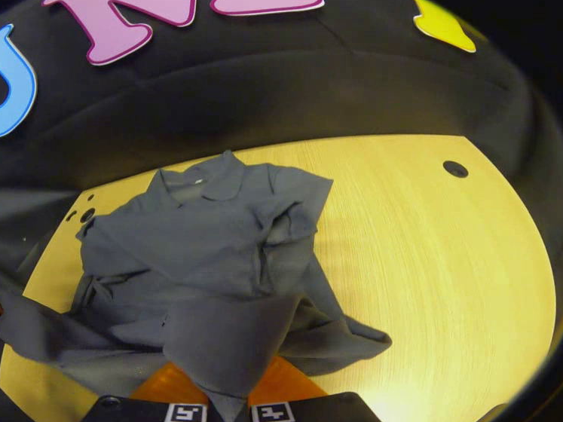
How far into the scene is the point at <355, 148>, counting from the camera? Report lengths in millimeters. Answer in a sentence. From the viewpoint of this photo, the point at <355, 148> is 466 millimetres away.
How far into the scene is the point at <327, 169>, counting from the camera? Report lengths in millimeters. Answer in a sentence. From the viewpoint of this photo, the point at <327, 169> is 433 millimetres away.
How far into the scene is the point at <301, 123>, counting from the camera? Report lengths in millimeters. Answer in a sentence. From the viewpoint of this photo, the point at <301, 123> is 450 millimetres away.
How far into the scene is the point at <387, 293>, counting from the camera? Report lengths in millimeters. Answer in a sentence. From the viewpoint of this photo, the point at <387, 293> is 252 millimetres away.
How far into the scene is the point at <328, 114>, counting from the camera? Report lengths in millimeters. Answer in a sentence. From the viewpoint of this photo, the point at <328, 114> is 427 millimetres away.
